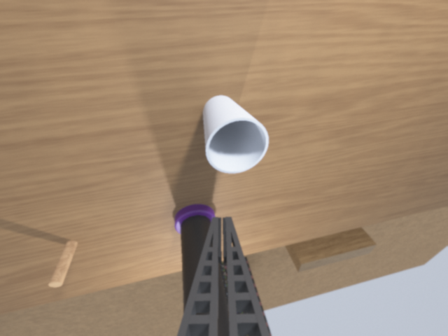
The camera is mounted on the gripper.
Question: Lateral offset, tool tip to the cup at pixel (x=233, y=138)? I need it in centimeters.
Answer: 1.8 cm right

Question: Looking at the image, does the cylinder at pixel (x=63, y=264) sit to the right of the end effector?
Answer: no

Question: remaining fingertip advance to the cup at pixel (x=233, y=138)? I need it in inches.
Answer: 7.1 in

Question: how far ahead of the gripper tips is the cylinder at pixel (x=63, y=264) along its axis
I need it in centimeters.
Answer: 14.8 cm

